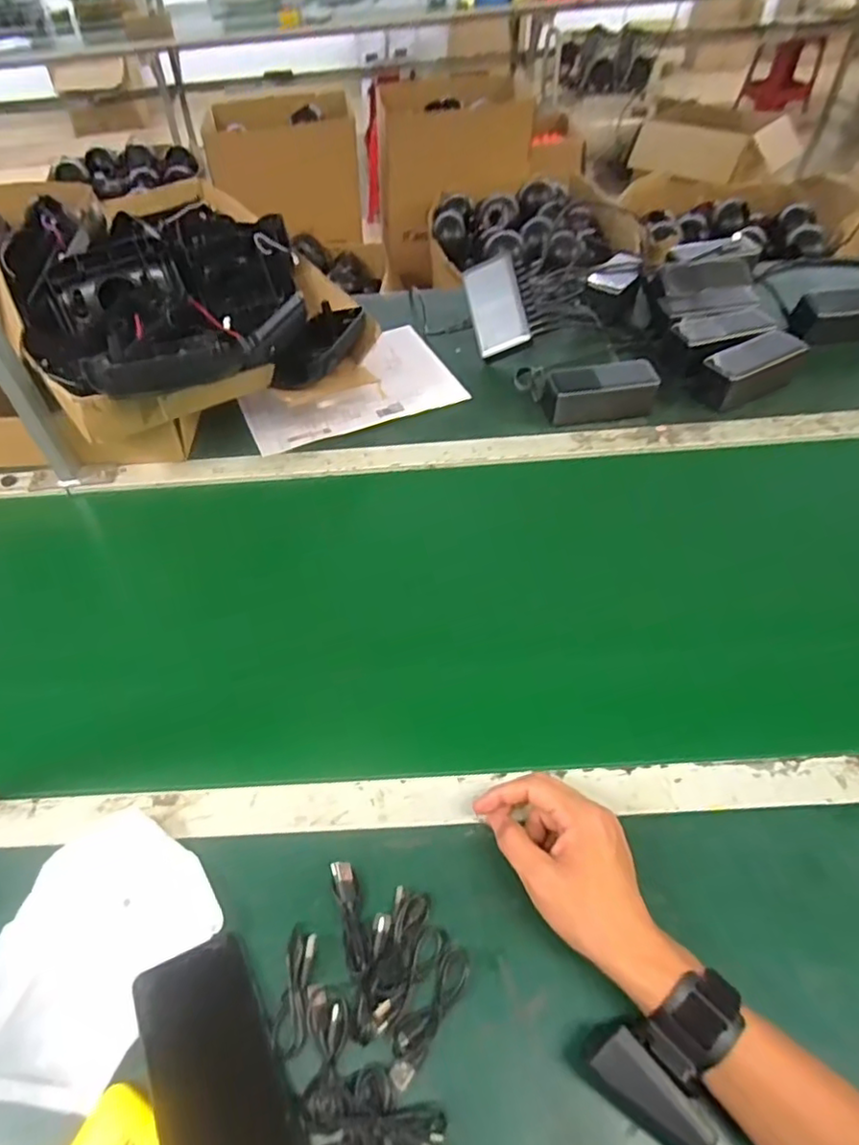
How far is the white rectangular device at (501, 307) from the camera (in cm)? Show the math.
Edges: (484, 262), (508, 351)
True span ≈ 12.8 cm
Span in the image = √((508 − 484)² + (351 − 262)²) = 92 px
Focal length ≈ 600 px
Depth = focal length × true span ÷ span in the image = 600 × 12.8 ÷ 92 = 83.5 cm
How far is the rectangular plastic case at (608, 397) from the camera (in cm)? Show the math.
Edges: (540, 400), (659, 386)
True span ≈ 15.0 cm
Span in the image = √((659 − 540)² + (400 − 386)²) = 120 px
Depth = focal length × true span ÷ span in the image = 600 × 15.0 ÷ 120 = 75.0 cm
